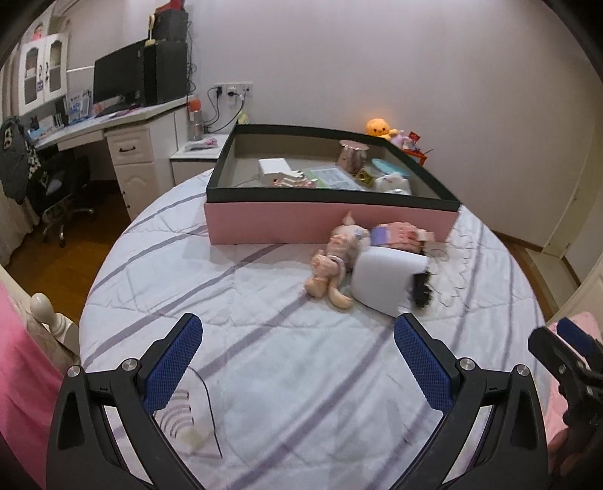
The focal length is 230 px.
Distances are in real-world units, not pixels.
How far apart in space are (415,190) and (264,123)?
1.231m

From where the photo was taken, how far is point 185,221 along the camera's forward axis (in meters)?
0.229

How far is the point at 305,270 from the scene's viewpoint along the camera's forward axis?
0.199m

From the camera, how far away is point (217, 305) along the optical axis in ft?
0.532

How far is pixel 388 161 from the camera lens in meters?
0.377

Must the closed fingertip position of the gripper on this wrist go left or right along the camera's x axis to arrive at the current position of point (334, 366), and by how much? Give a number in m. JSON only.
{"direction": "right", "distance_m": 0.026}

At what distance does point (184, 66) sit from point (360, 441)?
1576 mm

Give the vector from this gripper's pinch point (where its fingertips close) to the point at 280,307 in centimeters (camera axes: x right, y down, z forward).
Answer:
(-1.1, 0.9, 3.8)

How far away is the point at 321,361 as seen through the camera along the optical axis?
0.456 feet

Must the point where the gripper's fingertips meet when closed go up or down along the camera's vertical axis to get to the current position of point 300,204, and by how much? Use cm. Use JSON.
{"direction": "up", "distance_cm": 7.2}

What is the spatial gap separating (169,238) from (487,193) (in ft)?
6.962

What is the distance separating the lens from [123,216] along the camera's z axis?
1.316m

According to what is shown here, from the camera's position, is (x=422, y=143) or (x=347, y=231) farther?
(x=422, y=143)

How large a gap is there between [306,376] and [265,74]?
56.49 inches

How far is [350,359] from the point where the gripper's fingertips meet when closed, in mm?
56

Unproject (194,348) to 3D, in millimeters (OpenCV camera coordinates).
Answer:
(-48, 47, 96)

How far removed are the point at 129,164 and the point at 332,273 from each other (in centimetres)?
121.3

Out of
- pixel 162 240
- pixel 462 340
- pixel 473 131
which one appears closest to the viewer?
pixel 462 340

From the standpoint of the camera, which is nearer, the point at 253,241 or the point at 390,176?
the point at 253,241

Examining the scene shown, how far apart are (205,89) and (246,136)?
1187mm

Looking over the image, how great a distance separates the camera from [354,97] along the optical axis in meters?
1.119

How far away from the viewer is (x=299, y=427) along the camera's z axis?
0.343 ft

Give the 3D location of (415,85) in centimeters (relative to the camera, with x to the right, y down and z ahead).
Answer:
(72.1, -97.8, 100.2)

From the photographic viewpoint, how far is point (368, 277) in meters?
0.167

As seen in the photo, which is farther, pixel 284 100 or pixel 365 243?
pixel 284 100

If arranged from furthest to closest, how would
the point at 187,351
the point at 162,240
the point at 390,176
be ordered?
the point at 390,176, the point at 162,240, the point at 187,351

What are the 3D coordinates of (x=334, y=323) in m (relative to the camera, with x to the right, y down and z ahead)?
(0.028, 0.055, 0.162)
